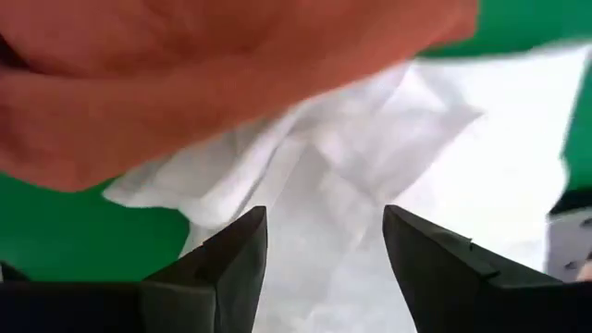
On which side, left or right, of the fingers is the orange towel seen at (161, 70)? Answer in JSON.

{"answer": "left"}

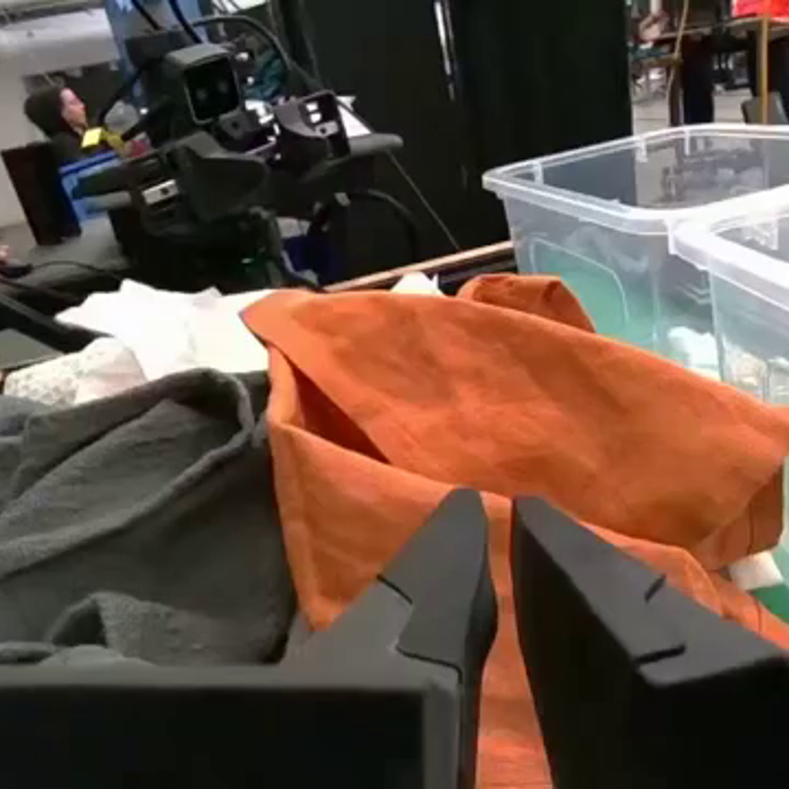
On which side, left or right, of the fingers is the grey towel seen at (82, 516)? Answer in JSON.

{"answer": "left"}

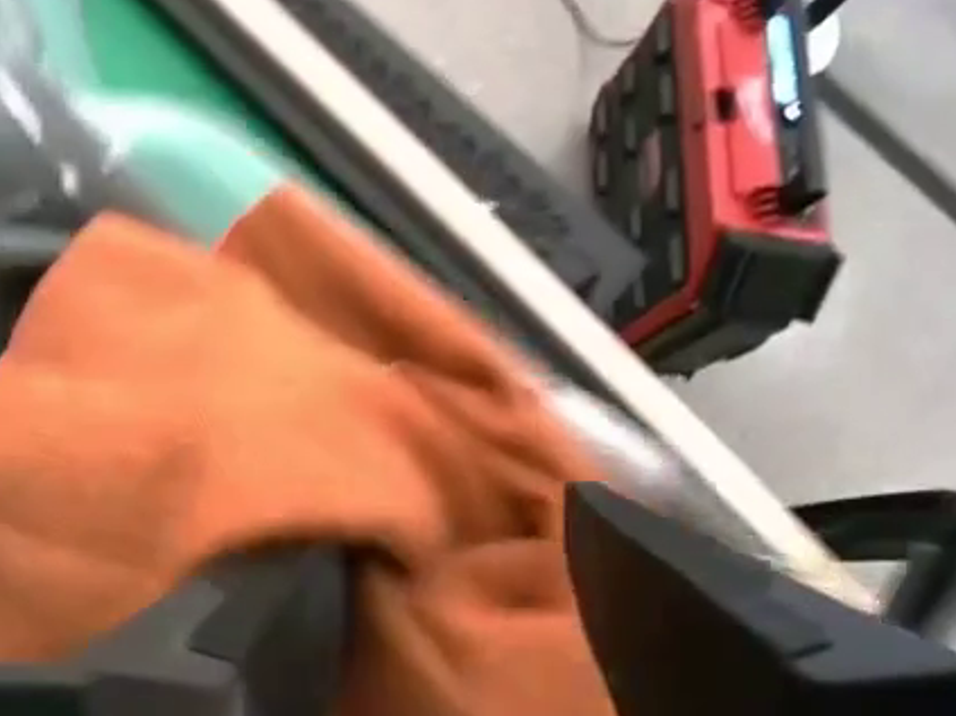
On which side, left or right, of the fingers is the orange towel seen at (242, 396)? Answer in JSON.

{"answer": "left"}

